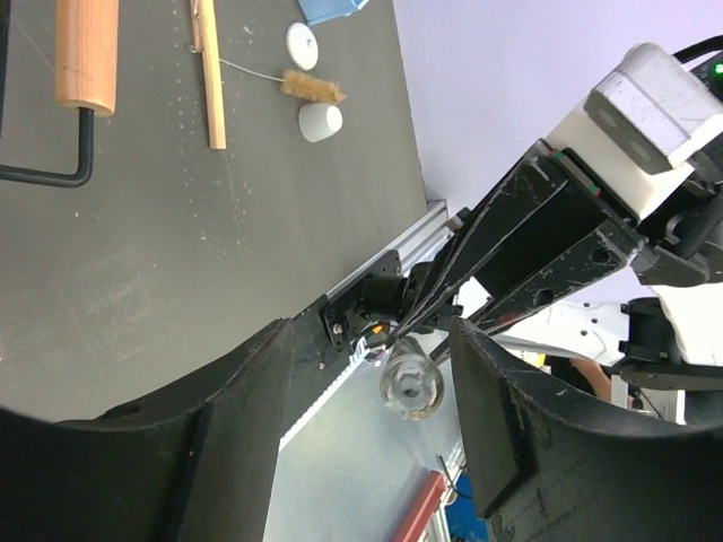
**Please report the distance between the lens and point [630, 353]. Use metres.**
about 0.475 m

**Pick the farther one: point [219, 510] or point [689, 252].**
point [689, 252]

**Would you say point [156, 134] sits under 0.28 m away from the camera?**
no

